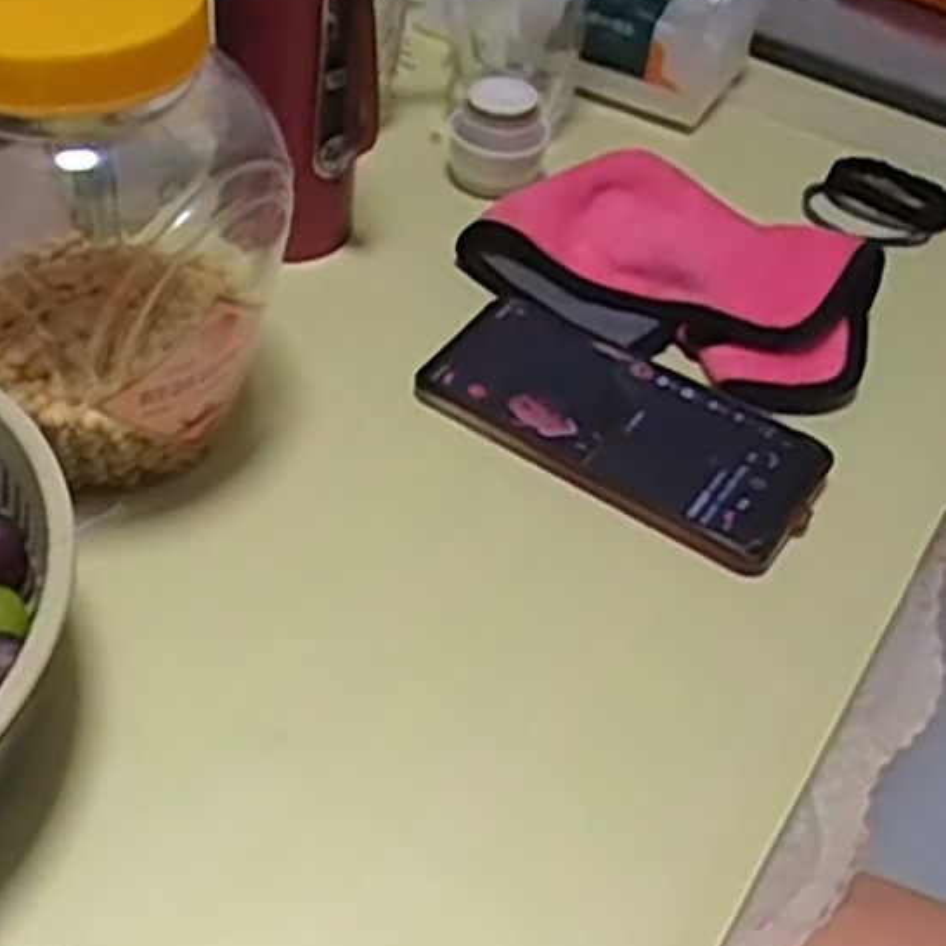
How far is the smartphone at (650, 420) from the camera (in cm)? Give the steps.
Edges: (446, 343), (807, 524)
Physical size across the line of sight ≈ 17.0 cm
Size in pixels = √((807 − 446)² + (524 − 343)²) = 404 px
Focal length ≈ 1230 px
Distance from the camera = focal length × physical size / size in pixels = 1230 × 17.0 / 404 = 51.8 cm
